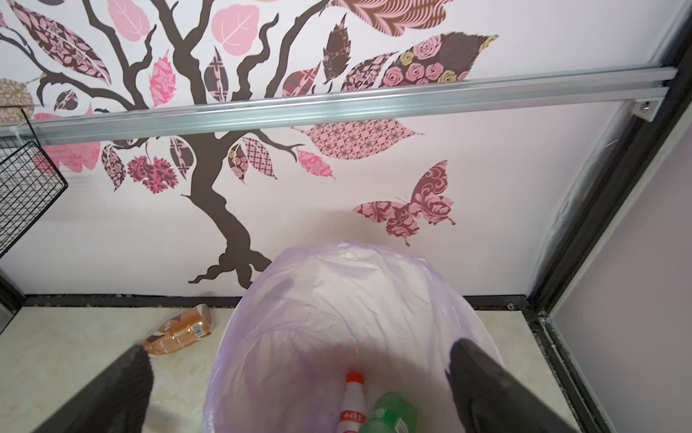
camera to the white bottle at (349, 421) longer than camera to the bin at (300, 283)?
yes
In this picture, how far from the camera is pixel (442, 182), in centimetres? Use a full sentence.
The estimated depth of pixel (442, 182) from the camera is 54.9cm.
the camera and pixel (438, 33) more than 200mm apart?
yes
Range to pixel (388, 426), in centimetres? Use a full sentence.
Pixel (388, 426) appears at a camera distance of 45.5cm.
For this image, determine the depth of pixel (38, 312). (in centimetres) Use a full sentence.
Pixel (38, 312) is at a depth of 63.9cm.
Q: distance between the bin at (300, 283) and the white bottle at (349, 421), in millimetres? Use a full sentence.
The bin at (300, 283) and the white bottle at (349, 421) sit about 224mm from each other.
